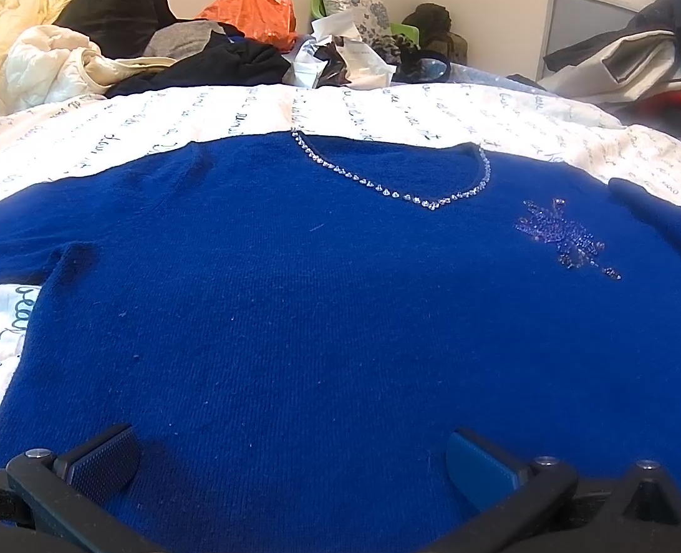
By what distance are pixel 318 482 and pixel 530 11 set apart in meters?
2.841

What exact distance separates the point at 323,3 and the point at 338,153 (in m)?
2.322

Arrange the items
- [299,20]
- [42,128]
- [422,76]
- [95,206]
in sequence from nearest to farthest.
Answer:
[95,206] → [42,128] → [422,76] → [299,20]

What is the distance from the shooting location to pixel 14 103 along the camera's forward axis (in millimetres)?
616

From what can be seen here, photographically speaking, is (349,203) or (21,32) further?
(21,32)

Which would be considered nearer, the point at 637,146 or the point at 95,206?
the point at 95,206

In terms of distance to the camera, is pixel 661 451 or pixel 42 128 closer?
pixel 661 451

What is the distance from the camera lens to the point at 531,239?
0.295m

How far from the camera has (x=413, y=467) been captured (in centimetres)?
14.5

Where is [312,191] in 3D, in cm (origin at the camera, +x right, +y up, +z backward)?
(-1.9, 6.1, -32.9)

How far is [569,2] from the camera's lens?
6.467 feet

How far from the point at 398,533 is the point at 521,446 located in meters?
0.060

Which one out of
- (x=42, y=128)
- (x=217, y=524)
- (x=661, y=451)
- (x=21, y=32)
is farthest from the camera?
(x=21, y=32)

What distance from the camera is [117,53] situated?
81.1 cm

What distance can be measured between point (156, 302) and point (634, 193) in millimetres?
411

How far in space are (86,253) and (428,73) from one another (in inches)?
38.42

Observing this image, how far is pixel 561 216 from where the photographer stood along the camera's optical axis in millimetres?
340

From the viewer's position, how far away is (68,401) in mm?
151

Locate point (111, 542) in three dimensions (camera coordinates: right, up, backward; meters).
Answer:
(-0.036, -0.042, -0.058)

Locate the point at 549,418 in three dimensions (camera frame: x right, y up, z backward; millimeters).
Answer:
(85, -54, -167)

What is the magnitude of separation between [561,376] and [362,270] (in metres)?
0.111

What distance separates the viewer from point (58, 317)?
18.3 centimetres

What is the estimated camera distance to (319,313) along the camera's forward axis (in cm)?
20.7
